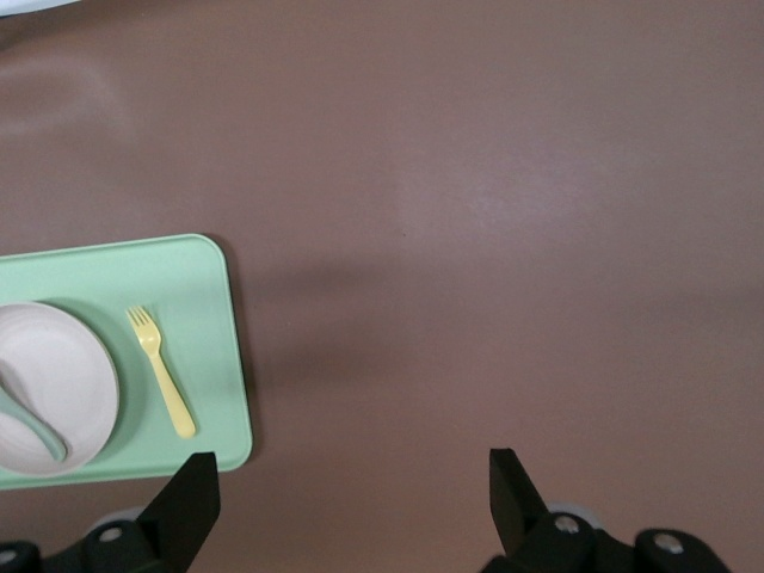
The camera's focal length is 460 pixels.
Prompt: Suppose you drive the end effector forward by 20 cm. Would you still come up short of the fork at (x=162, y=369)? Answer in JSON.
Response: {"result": true}

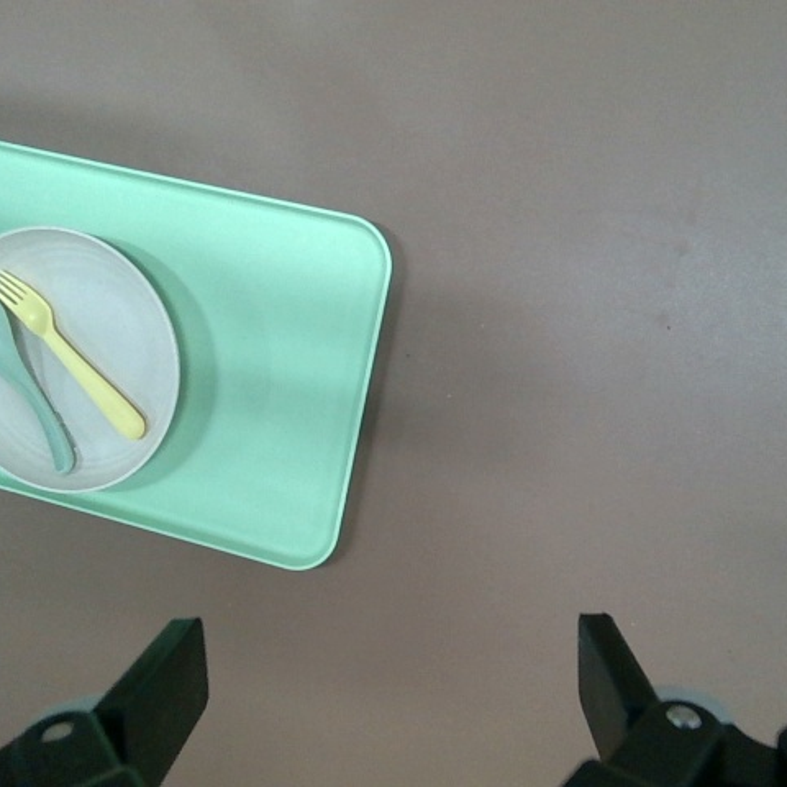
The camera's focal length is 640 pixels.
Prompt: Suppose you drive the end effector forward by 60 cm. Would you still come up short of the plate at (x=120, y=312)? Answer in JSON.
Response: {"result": false}

